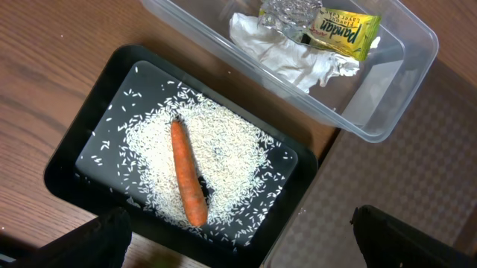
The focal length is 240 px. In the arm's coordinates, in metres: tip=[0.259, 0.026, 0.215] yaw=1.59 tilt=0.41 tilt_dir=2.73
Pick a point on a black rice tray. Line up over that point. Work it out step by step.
Black rice tray: pixel (97, 167)
Spot straight below the gripper: (208, 146)
Offset right in the picture: about -0.136 m
Offset up in the picture: about -0.025 m
Picture right, in the arm's axes = (cos(yaw), sin(yaw)) = (cos(1.59), sin(1.59)) = (-0.019, 1.000)
Picture up, in the arm's axes = (-sin(yaw), cos(yaw)) = (-1.000, -0.019)
Move = offset right * picture right + offset up * picture up = -0.136 * (-0.019, 1.000) + (-0.025) * (-1.000, -0.019) = (0.028, -0.136) m
Target = tip + move = (0.259, 0.026) + (0.028, -0.136) = (0.287, -0.110) m
Distance to move = sqrt(0.028^2 + (-0.136)^2) = 0.139 m
Lined up already (within 0.02 m)? 0.139 >= 0.02, so no
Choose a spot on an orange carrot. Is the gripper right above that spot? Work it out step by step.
Orange carrot: pixel (194, 204)
Spot straight below the gripper: (208, 146)
Offset right in the picture: about -0.017 m
Offset up in the picture: about -0.067 m
Picture right, in the arm's axes = (cos(yaw), sin(yaw)) = (cos(1.59), sin(1.59)) = (-0.019, 1.000)
Picture up, in the arm's axes = (-sin(yaw), cos(yaw)) = (-1.000, -0.019)
Move = offset right * picture right + offset up * picture up = -0.017 * (-0.019, 1.000) + (-0.067) * (-1.000, -0.019) = (0.067, -0.016) m
Target = tip + move = (0.259, 0.026) + (0.067, -0.016) = (0.326, 0.010) m
Distance to move = sqrt(0.067^2 + (-0.016)^2) = 0.069 m
Lined up (within 0.02 m)? 0.069 >= 0.02, so no
